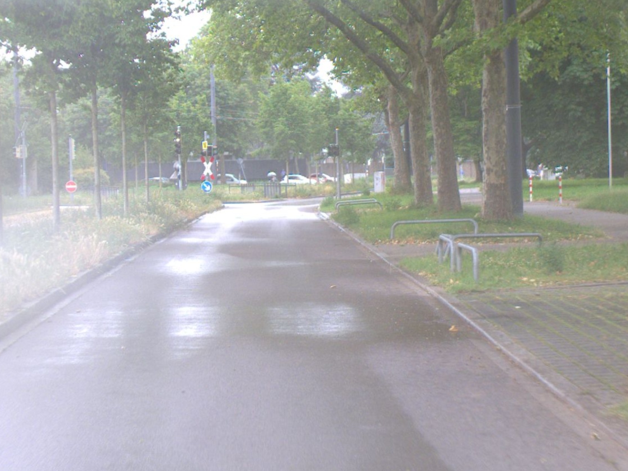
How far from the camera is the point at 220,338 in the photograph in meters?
17.2

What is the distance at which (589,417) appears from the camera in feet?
39.2

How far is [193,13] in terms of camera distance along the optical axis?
4610 centimetres

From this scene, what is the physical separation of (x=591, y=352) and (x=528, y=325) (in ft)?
7.36

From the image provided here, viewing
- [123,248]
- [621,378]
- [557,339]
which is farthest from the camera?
[123,248]

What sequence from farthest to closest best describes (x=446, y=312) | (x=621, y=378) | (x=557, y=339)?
(x=446, y=312)
(x=557, y=339)
(x=621, y=378)

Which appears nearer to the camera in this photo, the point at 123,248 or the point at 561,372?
the point at 561,372

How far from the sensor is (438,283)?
78.1ft

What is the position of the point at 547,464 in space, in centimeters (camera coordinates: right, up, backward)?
(122, -119, -1011)

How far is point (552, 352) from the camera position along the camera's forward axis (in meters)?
15.4

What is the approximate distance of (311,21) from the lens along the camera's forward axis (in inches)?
2378

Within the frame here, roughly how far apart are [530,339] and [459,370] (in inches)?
85.8

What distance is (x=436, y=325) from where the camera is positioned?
17979 mm

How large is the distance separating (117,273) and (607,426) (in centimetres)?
1550

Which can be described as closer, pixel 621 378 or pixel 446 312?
pixel 621 378

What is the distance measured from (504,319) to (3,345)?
491 cm

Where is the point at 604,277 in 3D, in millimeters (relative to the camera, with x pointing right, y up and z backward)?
(3544, -511, -23582)

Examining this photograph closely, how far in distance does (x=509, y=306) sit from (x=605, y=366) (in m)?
5.14

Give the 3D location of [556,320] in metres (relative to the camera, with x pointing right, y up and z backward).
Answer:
(2.22, -0.77, -17.72)

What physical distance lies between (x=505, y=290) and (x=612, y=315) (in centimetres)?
332

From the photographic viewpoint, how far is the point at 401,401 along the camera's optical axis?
12.5 m

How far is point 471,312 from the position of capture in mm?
19301

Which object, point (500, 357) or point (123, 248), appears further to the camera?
point (123, 248)
